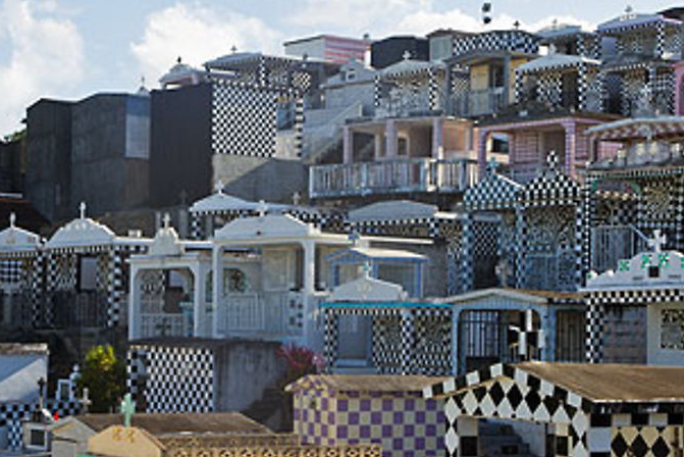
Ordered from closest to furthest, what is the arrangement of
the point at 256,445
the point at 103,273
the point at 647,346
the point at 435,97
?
the point at 256,445 < the point at 647,346 < the point at 103,273 < the point at 435,97

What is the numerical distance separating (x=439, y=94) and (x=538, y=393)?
32.3 meters

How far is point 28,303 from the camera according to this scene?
4044cm

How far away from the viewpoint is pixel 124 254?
37.7 metres

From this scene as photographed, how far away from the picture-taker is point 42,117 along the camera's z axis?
51.3m

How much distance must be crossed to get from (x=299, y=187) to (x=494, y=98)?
6.57m

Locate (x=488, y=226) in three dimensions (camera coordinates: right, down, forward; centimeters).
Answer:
(338, -4, 3518)

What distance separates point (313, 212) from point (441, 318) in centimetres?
891

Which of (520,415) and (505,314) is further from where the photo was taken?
(505,314)

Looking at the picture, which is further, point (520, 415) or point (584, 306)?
point (584, 306)

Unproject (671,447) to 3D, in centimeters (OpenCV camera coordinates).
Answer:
(348, 231, 1613)

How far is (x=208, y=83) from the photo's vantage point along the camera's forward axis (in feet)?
157

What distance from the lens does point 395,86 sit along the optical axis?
4893 cm

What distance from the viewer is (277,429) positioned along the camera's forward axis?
30171 mm

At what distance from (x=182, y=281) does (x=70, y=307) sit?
9.66 ft

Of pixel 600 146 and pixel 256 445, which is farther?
pixel 600 146

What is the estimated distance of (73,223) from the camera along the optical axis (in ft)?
128

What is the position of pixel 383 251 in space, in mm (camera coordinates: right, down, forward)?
(888, 488, 32443)

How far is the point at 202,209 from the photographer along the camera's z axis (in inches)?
1576

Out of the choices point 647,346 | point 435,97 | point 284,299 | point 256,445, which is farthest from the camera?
point 435,97

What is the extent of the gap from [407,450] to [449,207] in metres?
16.4

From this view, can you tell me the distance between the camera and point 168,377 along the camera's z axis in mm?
31970

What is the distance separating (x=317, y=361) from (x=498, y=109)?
13785mm
